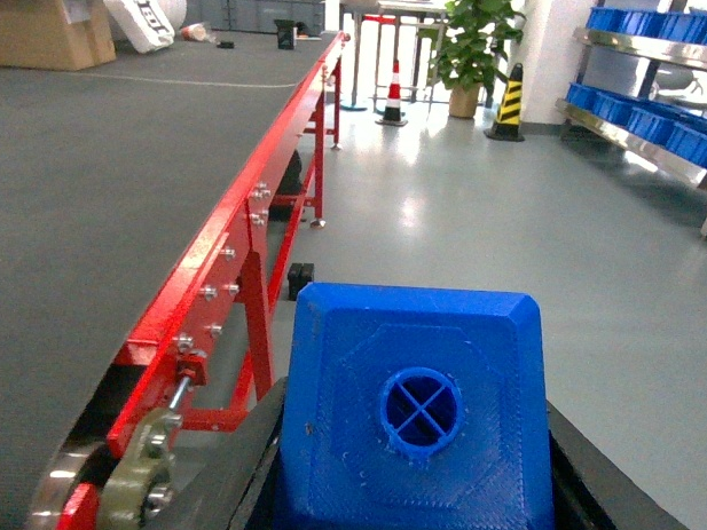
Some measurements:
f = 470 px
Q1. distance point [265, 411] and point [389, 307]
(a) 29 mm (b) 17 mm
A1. a

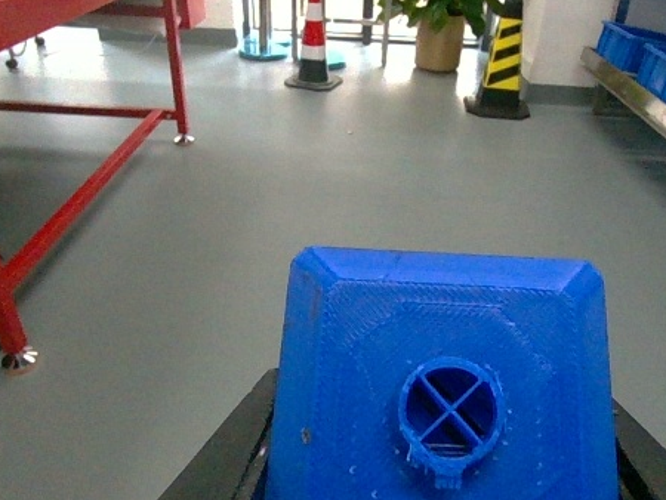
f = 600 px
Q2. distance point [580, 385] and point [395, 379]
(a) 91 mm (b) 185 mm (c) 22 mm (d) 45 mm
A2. c

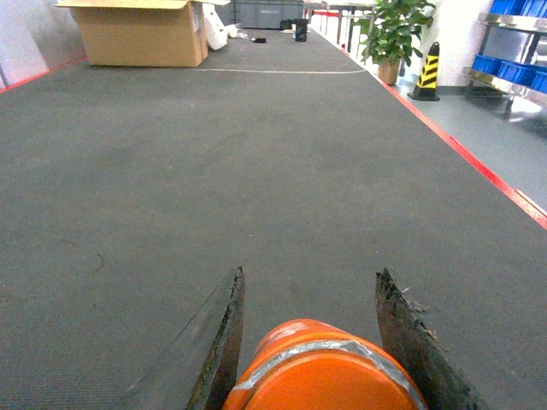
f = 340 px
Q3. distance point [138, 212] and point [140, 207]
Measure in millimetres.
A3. 12 mm.

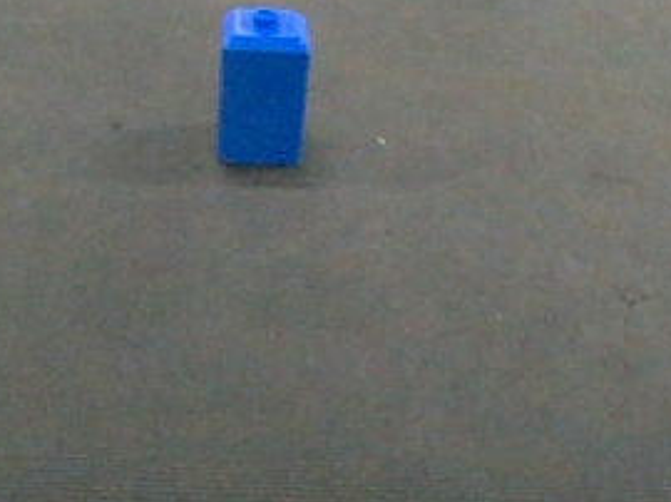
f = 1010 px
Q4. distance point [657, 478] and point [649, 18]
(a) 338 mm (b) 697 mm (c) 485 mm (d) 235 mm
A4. c

